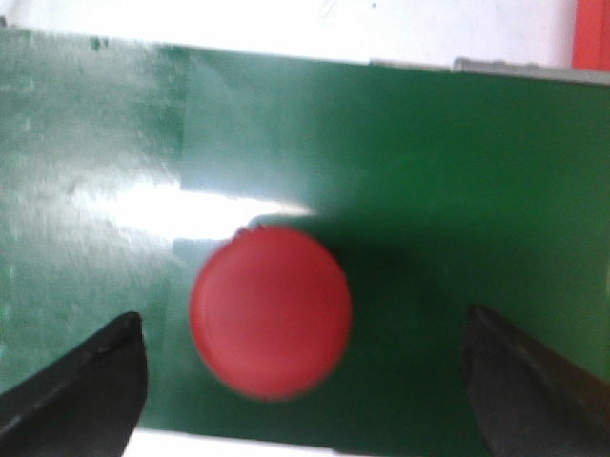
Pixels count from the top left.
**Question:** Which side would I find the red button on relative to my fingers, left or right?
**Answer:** left

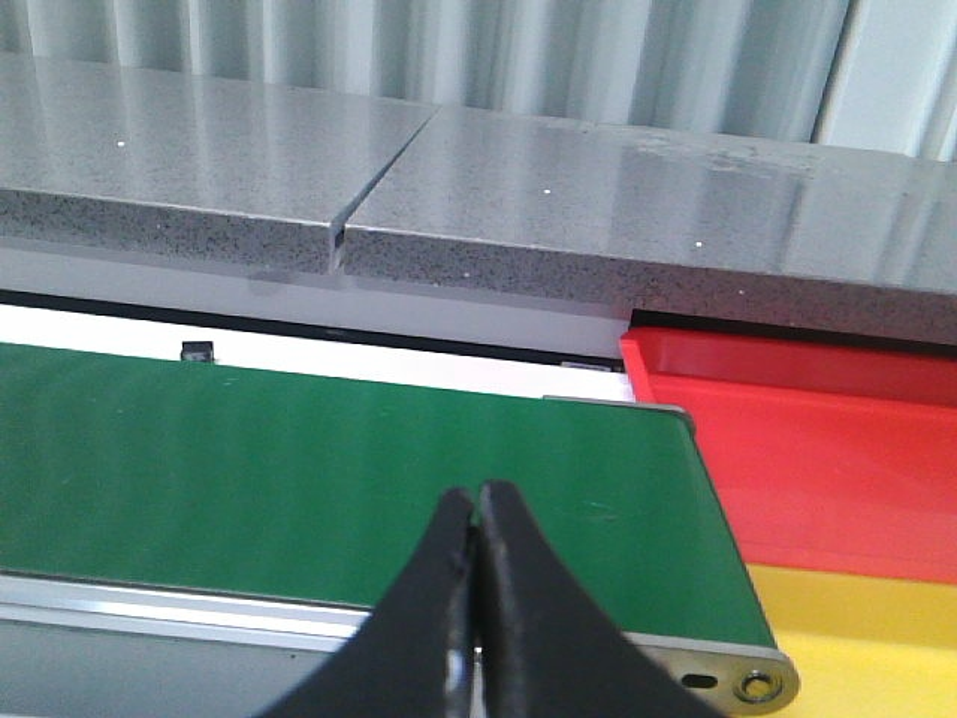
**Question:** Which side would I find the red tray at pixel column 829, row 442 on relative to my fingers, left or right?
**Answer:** right

